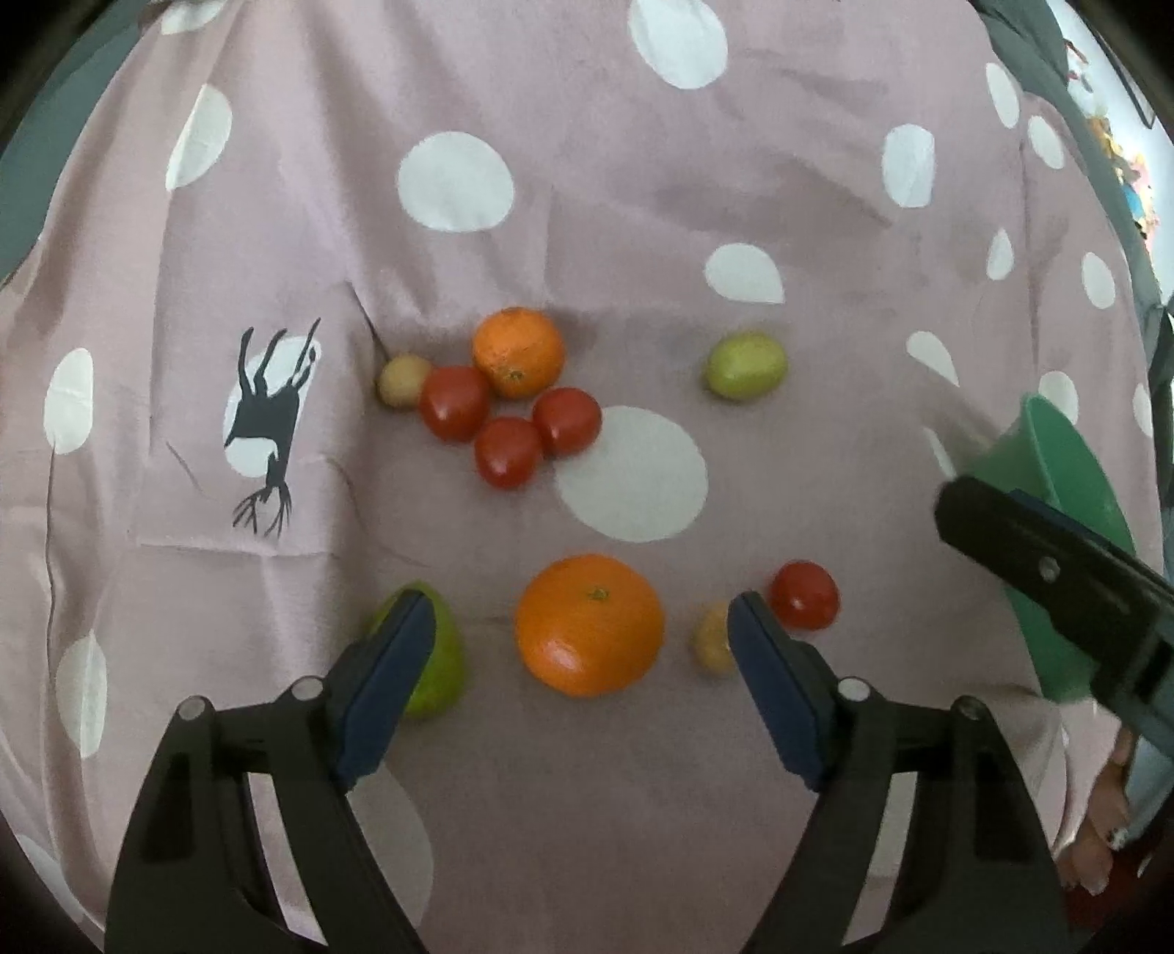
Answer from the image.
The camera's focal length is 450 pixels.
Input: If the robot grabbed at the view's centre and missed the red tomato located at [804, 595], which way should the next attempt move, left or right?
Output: right
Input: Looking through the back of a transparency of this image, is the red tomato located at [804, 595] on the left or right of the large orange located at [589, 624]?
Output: left
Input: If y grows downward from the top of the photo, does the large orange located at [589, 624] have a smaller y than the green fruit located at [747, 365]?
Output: no
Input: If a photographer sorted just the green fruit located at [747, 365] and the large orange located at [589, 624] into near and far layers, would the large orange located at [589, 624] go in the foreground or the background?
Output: the foreground
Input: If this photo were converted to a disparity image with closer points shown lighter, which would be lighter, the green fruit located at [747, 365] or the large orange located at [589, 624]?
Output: the large orange
